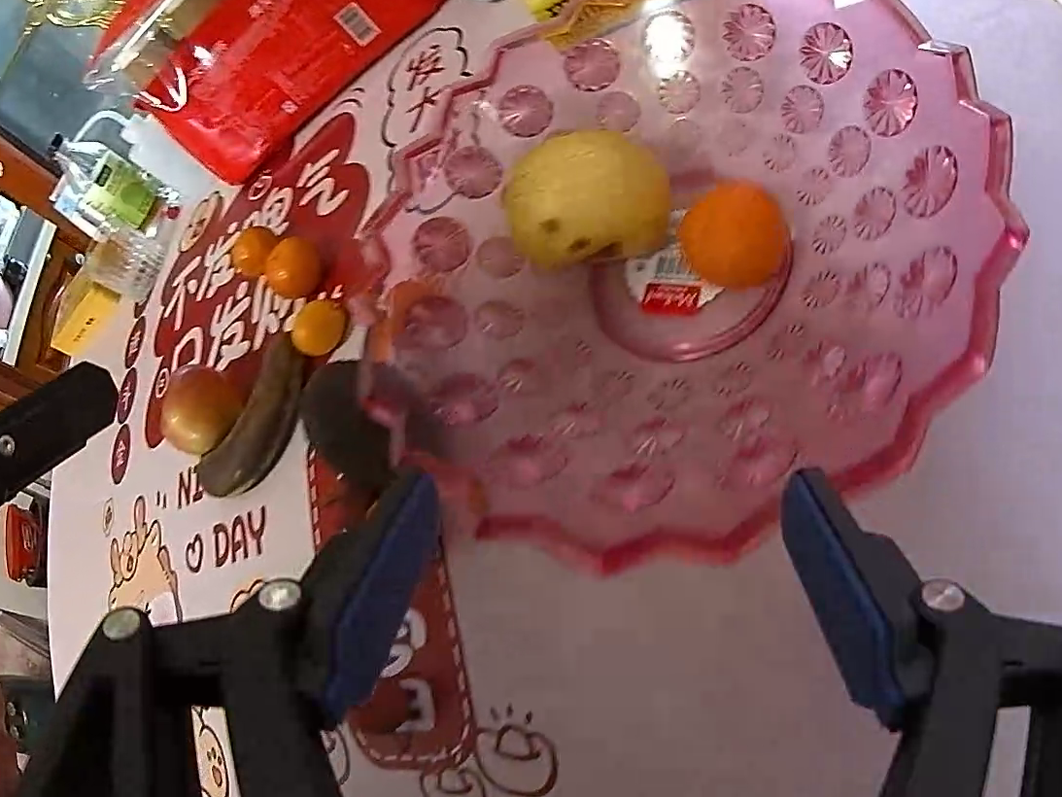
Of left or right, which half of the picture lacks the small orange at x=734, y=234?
left
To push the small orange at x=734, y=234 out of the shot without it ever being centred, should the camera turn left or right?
left
